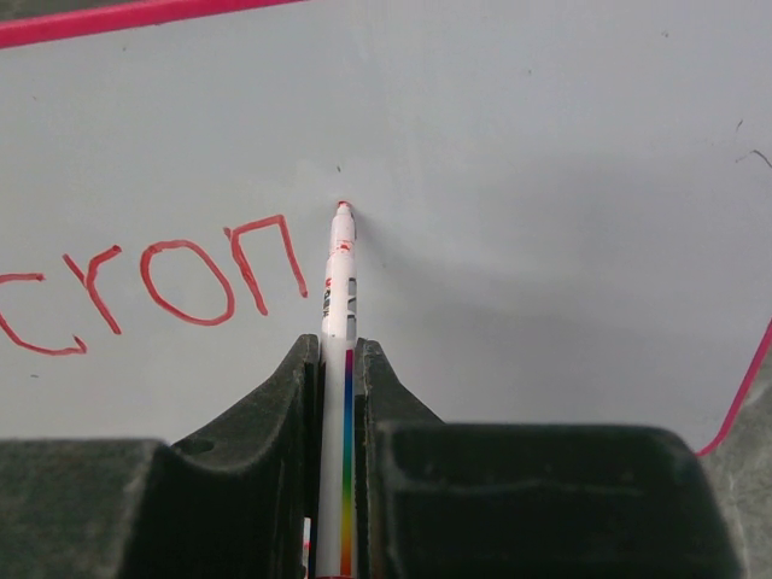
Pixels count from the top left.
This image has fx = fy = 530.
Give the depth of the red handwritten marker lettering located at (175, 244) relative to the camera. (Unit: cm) 19.1
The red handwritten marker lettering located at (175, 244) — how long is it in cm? 4.2
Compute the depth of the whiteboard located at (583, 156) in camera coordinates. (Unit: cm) 19.4
